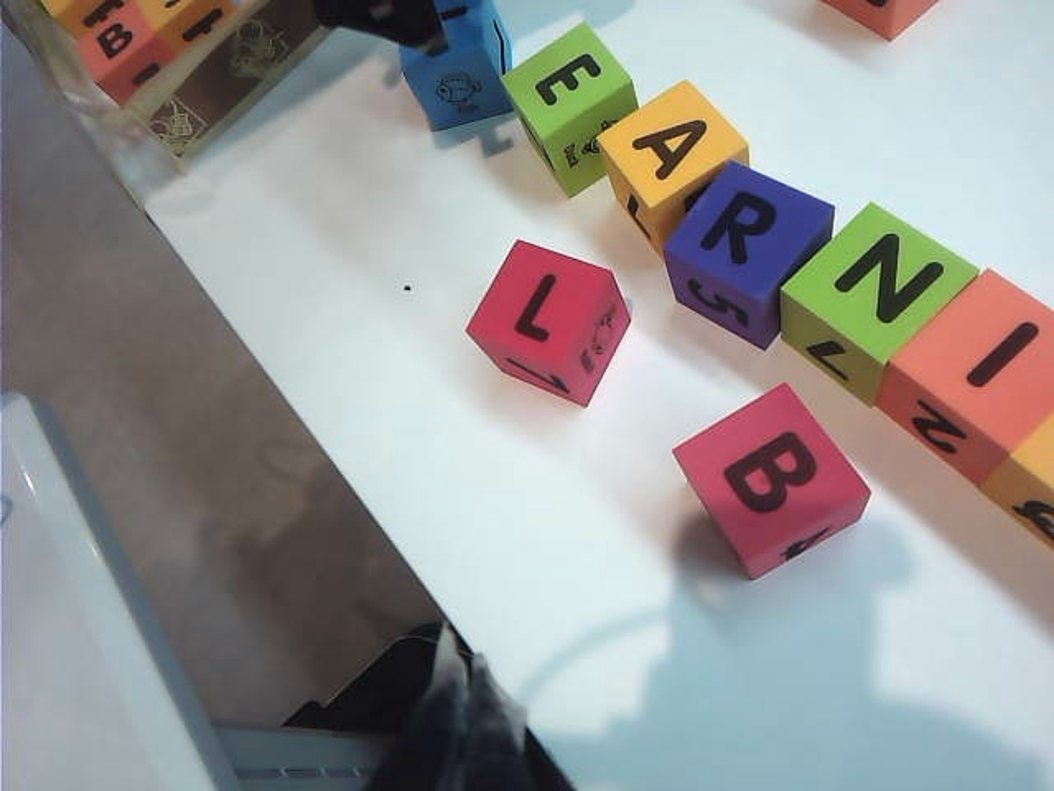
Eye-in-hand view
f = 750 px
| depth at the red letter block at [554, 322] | 324 millimetres |
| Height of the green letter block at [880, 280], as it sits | 51 millimetres |
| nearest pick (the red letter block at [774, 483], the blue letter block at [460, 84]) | The red letter block |
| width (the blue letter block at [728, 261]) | 51 millimetres |
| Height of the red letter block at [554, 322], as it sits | 51 millimetres |
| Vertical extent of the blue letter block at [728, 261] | 51 millimetres |
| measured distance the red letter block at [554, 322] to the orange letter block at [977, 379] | 161 millimetres |
